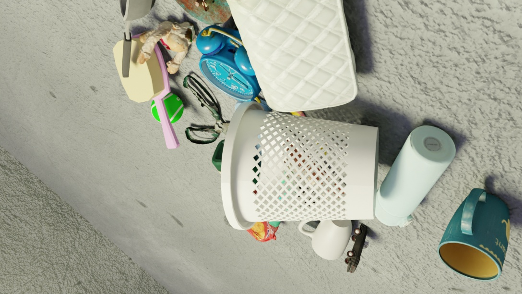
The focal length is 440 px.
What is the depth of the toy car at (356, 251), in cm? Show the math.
Edge pixels: (363, 223), (348, 272)
True span across the view ≈ 10.0 cm
Apparent span = √((363 - 348)² + (272 - 223)²) = 51 px
Distance from the camera = focal length × true span / apparent span = 440 × 10.0 / 51 = 86.3 cm
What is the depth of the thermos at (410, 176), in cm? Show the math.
Edge pixels: (443, 130), (379, 221)
True span across the view ≈ 16.7 cm
Apparent span = √((443 - 379)² + (221 - 130)²) = 111 px
Distance from the camera = focal length × true span / apparent span = 440 × 16.7 / 111 = 66.2 cm
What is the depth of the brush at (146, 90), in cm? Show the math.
Edge pixels: (135, 38), (171, 149)
True span across the view ≈ 22.2 cm
Apparent span = √((171 - 135)² + (149 - 38)²) = 117 px
Distance from the camera = focal length × true span / apparent span = 440 × 22.2 / 117 = 83.5 cm
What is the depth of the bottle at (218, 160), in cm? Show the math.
Edge pixels: (214, 151), (257, 170)
True span across the view ≈ 9.3 cm
Apparent span = √((257 - 214)² + (170 - 151)²) = 47 px
Distance from the camera = focal length × true span / apparent span = 440 × 9.3 / 47 = 87.1 cm
